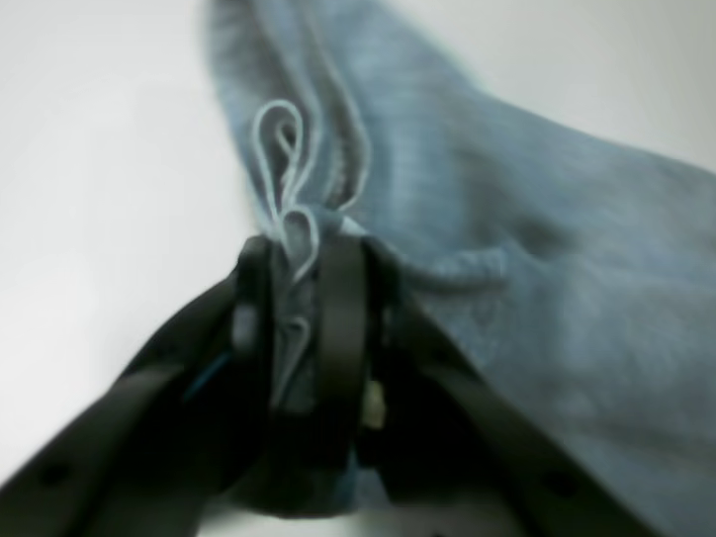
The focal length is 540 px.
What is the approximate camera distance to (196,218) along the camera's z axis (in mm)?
188

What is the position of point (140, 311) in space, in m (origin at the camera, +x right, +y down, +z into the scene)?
(-0.076, 0.015, 0.183)

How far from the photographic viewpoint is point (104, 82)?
0.610ft

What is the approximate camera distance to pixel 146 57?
0.189 m

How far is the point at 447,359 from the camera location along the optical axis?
88 millimetres

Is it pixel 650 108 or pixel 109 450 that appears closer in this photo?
pixel 109 450

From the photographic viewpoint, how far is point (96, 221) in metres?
0.182

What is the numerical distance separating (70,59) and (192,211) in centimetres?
6.7

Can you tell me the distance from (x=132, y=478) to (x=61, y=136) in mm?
157

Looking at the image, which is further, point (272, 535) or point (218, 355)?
point (272, 535)

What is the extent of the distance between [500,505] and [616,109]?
0.200 meters

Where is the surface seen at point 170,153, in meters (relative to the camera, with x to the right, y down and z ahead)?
(-0.067, -0.040, 0.188)

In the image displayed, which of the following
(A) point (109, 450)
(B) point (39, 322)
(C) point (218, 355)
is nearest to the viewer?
(A) point (109, 450)

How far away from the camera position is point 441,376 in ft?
0.268

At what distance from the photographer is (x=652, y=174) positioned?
0.207 m

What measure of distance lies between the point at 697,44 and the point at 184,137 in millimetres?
206

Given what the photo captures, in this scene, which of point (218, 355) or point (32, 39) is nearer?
point (218, 355)

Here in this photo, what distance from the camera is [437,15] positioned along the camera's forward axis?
0.687 feet

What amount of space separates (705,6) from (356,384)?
0.766ft

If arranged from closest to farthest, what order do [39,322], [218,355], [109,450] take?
[109,450]
[218,355]
[39,322]

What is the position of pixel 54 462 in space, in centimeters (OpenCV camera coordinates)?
(-3.6, 2.3, 6.1)

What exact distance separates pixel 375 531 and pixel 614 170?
157mm

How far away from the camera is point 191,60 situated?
0.192 meters
